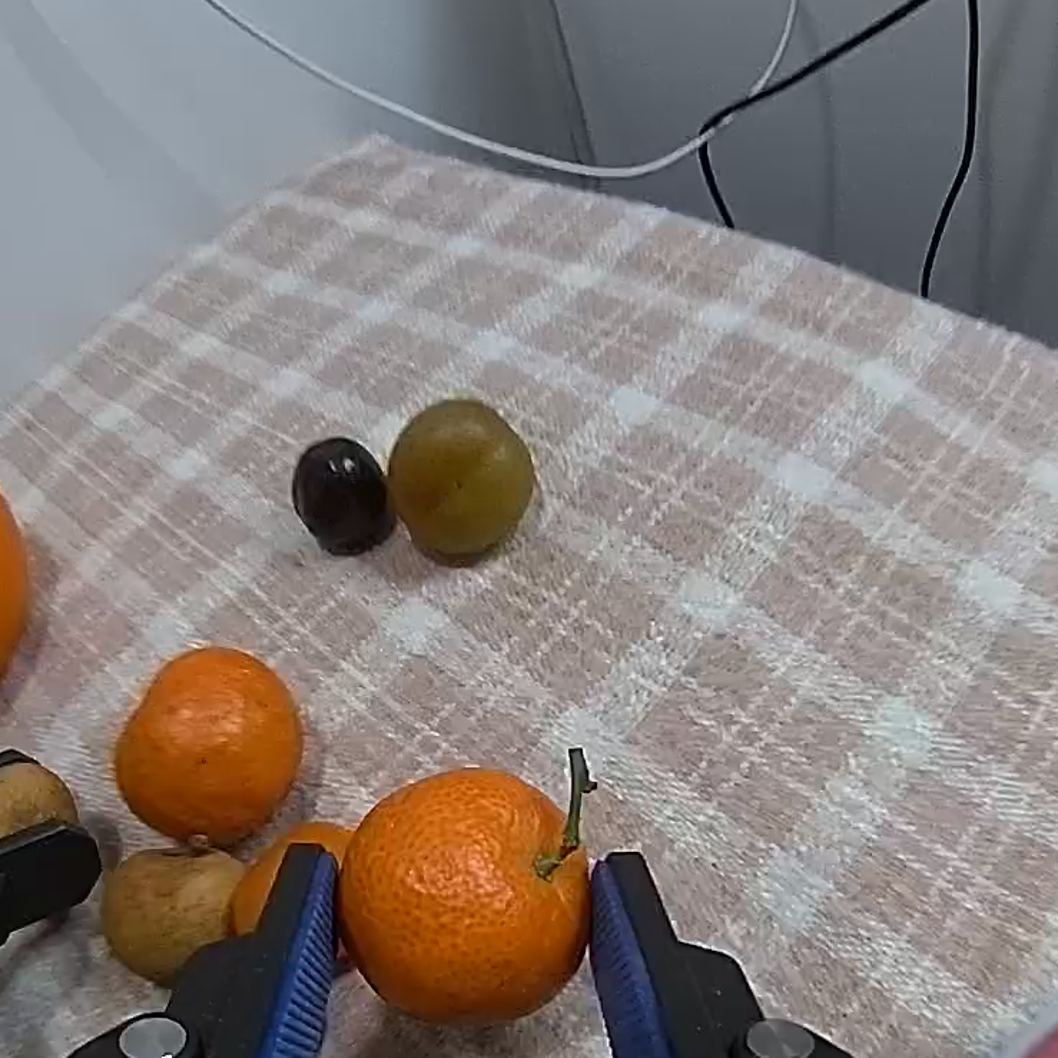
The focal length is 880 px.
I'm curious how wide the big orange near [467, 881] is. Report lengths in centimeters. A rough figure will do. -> 3 cm
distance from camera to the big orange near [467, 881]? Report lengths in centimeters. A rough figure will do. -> 11 cm
